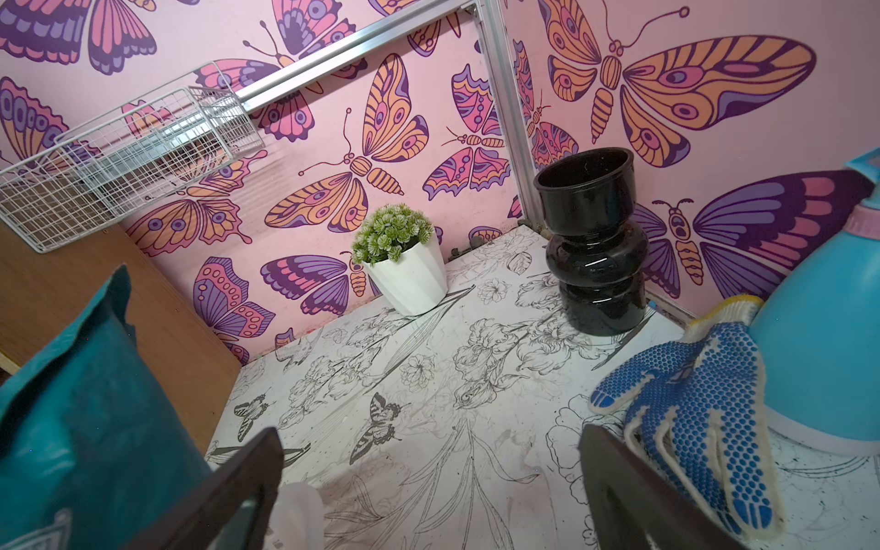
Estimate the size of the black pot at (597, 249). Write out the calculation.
Real span: about 19.7 cm
Edges: (580, 153), (611, 334)
Span in the image = sqrt((611 - 580)^2 + (334 - 153)^2) = 184 px
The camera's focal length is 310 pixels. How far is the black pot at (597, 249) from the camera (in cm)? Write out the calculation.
Depth = focal length * real span / span in the image = 310 * 19.7 / 184 = 33.2 cm
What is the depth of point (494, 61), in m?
0.550
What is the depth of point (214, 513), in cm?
6.8
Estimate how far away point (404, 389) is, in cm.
42.0
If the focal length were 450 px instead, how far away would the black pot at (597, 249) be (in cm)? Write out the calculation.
Depth = focal length * real span / span in the image = 450 * 19.7 / 184 = 48.2 cm
